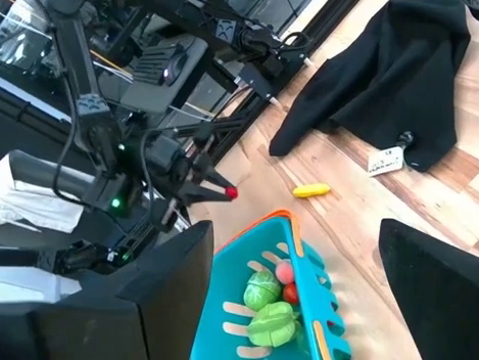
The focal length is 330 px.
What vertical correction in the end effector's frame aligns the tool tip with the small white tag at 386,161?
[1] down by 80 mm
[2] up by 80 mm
1
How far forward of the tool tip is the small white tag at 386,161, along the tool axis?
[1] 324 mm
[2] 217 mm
1
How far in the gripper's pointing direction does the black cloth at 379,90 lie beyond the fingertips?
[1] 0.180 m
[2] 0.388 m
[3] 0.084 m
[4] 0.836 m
2
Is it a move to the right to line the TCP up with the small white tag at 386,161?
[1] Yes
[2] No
1
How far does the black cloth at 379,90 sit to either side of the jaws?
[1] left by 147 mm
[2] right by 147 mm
2
